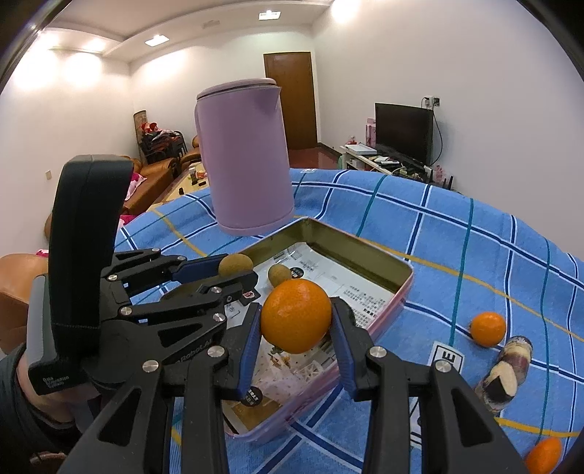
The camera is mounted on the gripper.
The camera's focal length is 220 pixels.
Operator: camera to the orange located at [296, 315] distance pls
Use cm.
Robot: Close to 10.2 centimeters.
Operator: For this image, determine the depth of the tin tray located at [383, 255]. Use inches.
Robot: That's 8.2 inches.
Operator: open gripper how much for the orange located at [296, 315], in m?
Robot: The orange located at [296, 315]: about 0.035 meters.
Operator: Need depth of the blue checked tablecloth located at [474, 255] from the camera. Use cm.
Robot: I'd estimate 23.0 centimeters.
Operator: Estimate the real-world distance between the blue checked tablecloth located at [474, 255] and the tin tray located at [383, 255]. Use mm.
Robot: Roughly 155 millimeters.
